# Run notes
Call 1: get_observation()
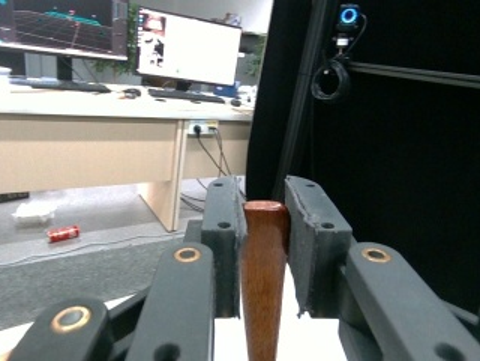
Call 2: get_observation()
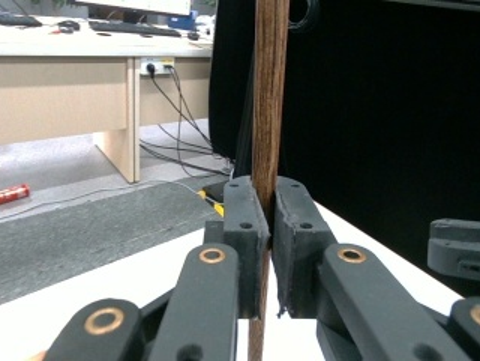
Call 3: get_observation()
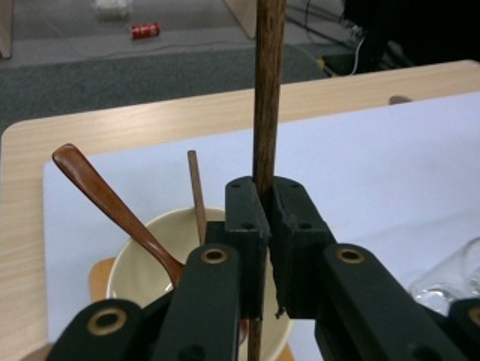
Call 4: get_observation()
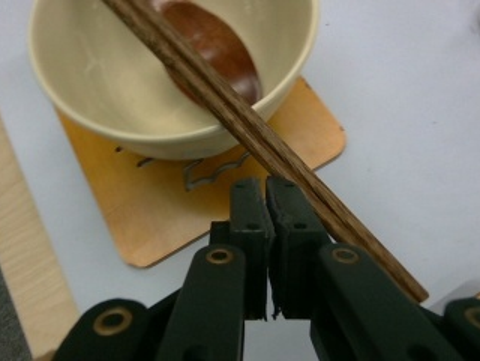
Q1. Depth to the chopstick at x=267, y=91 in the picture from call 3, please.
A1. roughly 0.3 ft

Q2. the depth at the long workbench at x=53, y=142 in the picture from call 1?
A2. roughly 4.6 ft

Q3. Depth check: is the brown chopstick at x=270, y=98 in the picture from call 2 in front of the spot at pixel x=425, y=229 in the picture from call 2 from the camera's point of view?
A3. yes

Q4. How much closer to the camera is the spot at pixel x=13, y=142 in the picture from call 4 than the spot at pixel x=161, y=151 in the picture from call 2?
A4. 6.5 ft

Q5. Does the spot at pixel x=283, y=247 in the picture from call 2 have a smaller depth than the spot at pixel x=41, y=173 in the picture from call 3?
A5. yes

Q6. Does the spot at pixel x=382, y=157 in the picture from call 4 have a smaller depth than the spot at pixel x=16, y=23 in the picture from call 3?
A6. yes

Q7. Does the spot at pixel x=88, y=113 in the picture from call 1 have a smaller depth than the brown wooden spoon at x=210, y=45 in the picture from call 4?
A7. no

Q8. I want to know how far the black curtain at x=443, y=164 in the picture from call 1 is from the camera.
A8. roughly 3.8 ft

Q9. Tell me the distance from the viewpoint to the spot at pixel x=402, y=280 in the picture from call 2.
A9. roughly 1.6 ft

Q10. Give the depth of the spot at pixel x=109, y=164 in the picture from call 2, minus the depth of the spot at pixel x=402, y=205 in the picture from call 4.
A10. 5.8 ft

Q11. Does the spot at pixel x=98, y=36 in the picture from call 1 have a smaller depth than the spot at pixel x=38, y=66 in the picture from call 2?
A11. no

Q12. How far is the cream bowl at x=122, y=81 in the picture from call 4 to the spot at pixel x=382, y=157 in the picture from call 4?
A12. roughly 0.5 ft

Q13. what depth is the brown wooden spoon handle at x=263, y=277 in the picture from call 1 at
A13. roughly 0.4 ft

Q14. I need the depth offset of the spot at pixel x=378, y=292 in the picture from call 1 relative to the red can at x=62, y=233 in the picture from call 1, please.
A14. roughly -5.2 ft

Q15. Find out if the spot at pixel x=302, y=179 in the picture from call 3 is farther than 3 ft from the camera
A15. no

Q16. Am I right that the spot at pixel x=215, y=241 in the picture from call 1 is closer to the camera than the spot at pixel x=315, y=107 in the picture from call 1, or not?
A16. yes

